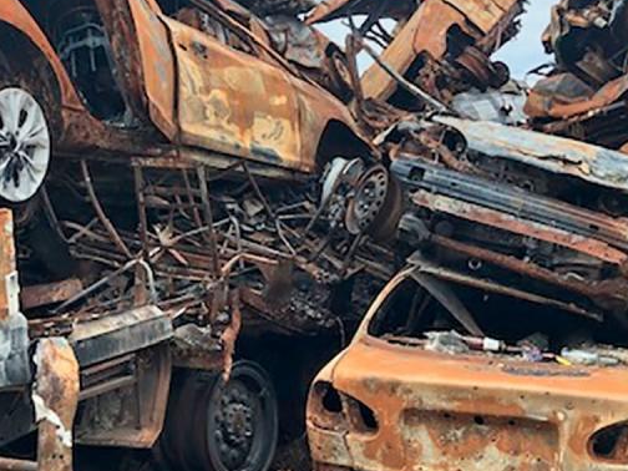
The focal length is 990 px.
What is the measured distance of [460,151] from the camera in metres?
6.28

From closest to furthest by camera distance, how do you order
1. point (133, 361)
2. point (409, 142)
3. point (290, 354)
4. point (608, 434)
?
1. point (608, 434)
2. point (133, 361)
3. point (409, 142)
4. point (290, 354)

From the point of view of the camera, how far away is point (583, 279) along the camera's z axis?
5.58 meters

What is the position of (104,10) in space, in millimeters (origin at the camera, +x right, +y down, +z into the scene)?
(-1189, -1276, 5507)

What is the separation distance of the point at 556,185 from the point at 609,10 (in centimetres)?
547

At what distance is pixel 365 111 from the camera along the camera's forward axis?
9321 mm

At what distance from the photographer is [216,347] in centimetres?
592

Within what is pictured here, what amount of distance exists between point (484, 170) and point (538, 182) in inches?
12.9

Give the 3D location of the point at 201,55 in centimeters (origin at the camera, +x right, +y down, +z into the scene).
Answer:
(-75, -121, 657)

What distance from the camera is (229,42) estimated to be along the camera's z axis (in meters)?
7.49

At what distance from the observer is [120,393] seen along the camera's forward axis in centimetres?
562

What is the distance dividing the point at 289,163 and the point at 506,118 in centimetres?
490

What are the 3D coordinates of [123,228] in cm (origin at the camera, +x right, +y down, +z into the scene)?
(-131, -5, 676)

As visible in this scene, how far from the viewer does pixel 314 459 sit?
5.09 meters

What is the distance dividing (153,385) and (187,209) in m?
1.38

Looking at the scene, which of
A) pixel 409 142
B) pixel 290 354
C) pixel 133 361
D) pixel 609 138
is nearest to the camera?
pixel 133 361

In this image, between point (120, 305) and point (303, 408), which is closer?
point (120, 305)

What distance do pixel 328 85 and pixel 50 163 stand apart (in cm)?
381

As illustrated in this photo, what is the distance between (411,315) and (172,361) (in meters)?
1.45

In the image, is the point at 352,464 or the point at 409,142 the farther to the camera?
the point at 409,142

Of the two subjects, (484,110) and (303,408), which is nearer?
(303,408)

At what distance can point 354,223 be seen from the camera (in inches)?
286

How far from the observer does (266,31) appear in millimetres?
8658
